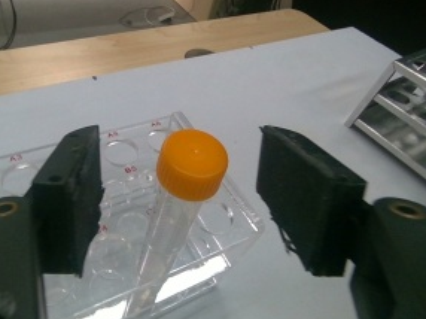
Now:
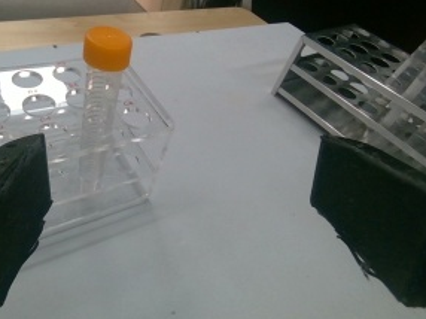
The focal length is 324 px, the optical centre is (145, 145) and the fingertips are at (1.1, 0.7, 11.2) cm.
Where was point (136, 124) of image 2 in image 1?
[213, 228]
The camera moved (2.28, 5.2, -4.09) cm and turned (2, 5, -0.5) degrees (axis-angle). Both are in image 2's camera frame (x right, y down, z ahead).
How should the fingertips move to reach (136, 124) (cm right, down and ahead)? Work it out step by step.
Same point in image 1: (213, 228)
Lens distortion: small
Corrected for the turn = (213, 228) rotated by (-2, -5, 0.5) degrees = (184, 239)
Parallax in y = 239 − 124 = 115 px
Pixels from centre = 239 − 145 = 94 px
Depth = (focal length × move down − pixels from centre × move ahead) ÷ parallax = (324 × 5.2 − 94 × (-4.09)) ÷ 115 = (1684.8 − (-384.46)) ÷ 115 = 2069.26 ÷ 115 = 18.0 cm
Right of the camera = (x − centre x) × depth ÷ focal length = (136 − 145) × 18.0 ÷ 324 = -0.5 cm
Down from the camera = (y − centre y) × depth ÷ focal length = (124 − 145) × 18.0 ÷ 324 = -1.2 cm
Offset = (right, down, depth) − fingertips = (-0.5, -1.2, 18.0) − (1.1, 0.7, 11.2) = (-1.6, -1.9, 6.8) cm
Would closing now pinch that exact spot? no
